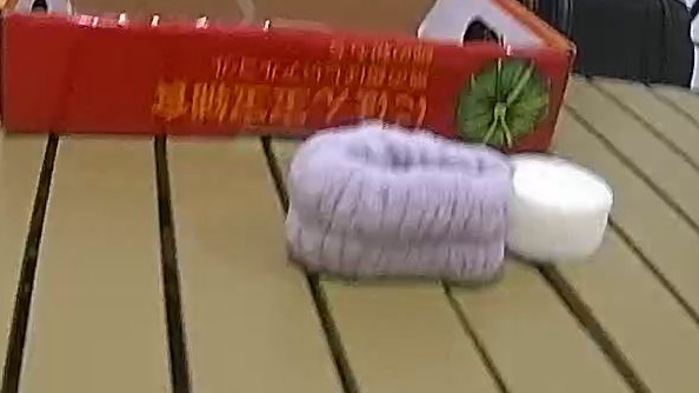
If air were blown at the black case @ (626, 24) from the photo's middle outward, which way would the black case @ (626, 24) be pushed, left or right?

Right

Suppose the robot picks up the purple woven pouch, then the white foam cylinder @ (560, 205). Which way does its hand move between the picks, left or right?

Right

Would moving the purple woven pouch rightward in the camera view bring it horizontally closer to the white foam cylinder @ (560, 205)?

Yes

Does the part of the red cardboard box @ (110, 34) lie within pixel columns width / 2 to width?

No

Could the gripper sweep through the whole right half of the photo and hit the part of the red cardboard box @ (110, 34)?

No

